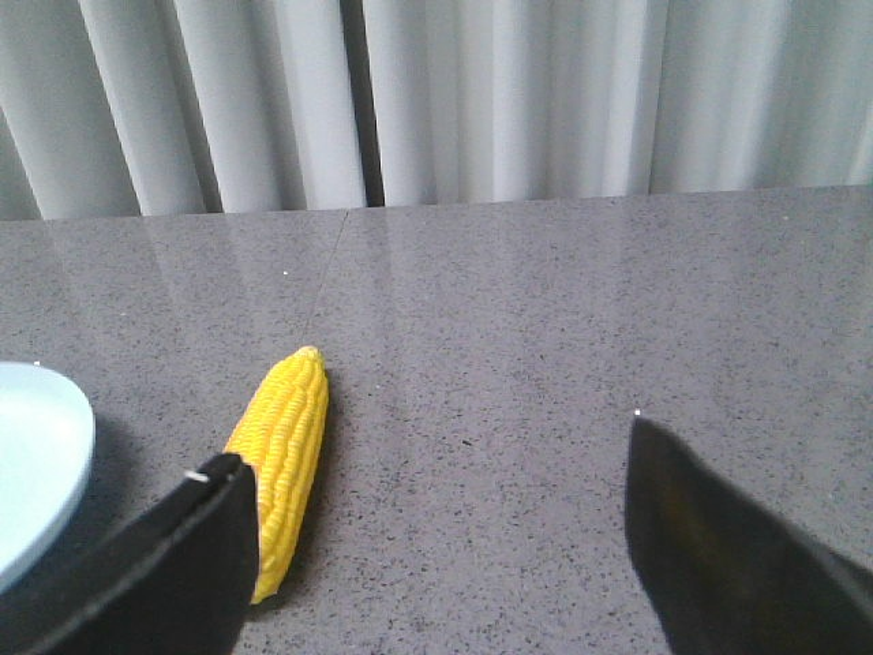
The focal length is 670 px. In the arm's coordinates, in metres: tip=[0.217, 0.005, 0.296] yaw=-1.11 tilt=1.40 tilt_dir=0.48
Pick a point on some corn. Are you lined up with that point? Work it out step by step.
Corn: pixel (277, 435)
Spot straight below the gripper: below the picture
Gap right in the picture: about -0.098 m
Gap up in the picture: about 0.180 m
Picture right, in the arm's axes = (cos(yaw), sin(yaw)) = (cos(-1.11), sin(-1.11)) = (0.445, -0.896)
Picture up, in the arm's axes = (-sin(yaw), cos(yaw)) = (0.896, 0.445)
Move = gap right * picture right + gap up * picture up = -0.098 * (0.445, -0.896) + 0.180 * (0.896, 0.445) = (0.118, 0.168) m
Target = tip + move = (0.217, 0.005) + (0.118, 0.168) = (0.335, 0.173) m
Length of the move = sqrt(0.118^2 + 0.168^2) = 0.205 m
Lined up (within 0.02 m)? 0.205 >= 0.02, so no
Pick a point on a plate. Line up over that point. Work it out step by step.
Plate: pixel (47, 416)
Spot straight below the gripper: below the picture
Gap right in the picture: about -0.261 m
Gap up in the picture: about 0.243 m
Picture right, in the arm's axes = (cos(yaw), sin(yaw)) = (cos(-1.11), sin(-1.11)) = (0.445, -0.896)
Picture up, in the arm's axes = (-sin(yaw), cos(yaw)) = (0.896, 0.445)
Move = gap right * picture right + gap up * picture up = -0.261 * (0.445, -0.896) + 0.243 * (0.896, 0.445) = (0.102, 0.342) m
Target = tip + move = (0.217, 0.005) + (0.102, 0.342) = (0.319, 0.347) m
Length of the move = sqrt(0.102^2 + 0.342^2) = 0.357 m
Lined up to begin with (within 0.02 m)? 0.357 >= 0.02, so no
